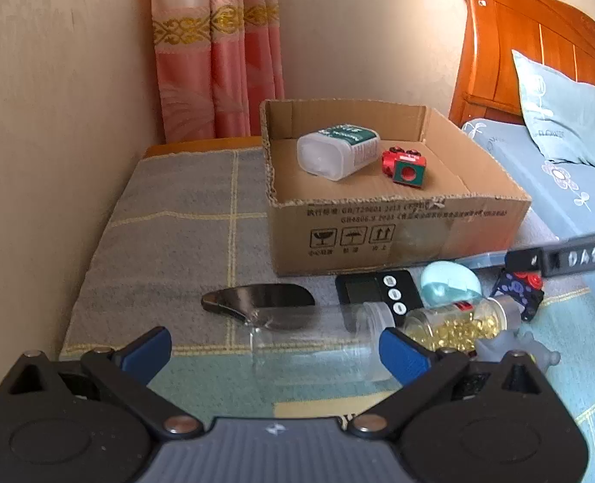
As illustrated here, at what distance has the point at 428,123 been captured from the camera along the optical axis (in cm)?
44.1

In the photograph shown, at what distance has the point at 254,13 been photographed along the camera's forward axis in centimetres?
55.6

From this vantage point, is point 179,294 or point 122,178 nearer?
point 179,294

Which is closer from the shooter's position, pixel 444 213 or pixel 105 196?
pixel 444 213

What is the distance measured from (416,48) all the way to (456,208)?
106.1cm

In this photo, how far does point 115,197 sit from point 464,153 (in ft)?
1.470

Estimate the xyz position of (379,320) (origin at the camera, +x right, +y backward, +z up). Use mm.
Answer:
(50, -185, -47)

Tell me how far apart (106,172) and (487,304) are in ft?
1.359

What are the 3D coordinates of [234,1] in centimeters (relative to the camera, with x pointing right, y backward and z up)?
(-9.3, -40.4, 39.0)

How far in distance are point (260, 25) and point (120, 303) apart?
0.629m

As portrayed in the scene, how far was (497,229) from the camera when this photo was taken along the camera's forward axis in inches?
10.50

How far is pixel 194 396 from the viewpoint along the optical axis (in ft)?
0.629

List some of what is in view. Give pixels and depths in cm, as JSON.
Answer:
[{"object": "jar", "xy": [457, 324], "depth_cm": 19.6}, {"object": "box", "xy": [387, 232], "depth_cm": 25.1}, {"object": "bottle", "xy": [337, 149], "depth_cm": 32.9}, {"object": "red cube", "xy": [405, 166], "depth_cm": 33.9}]

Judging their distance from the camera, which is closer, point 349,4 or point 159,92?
point 159,92

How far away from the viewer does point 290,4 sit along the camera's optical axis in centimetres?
84.5

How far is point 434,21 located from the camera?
2.949 feet

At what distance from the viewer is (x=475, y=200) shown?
0.239 metres

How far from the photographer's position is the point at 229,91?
51.1 centimetres
